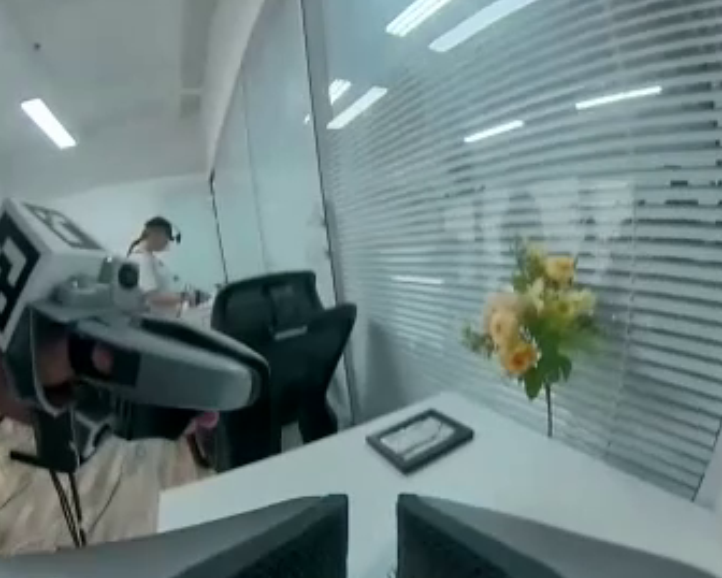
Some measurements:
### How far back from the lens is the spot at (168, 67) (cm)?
347.5 centimeters

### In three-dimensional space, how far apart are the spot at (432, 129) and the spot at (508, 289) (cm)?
38.6 centimeters

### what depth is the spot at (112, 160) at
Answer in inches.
173.7 inches

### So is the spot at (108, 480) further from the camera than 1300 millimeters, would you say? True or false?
true

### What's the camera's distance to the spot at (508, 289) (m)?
0.579 meters

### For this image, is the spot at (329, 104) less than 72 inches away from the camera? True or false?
true

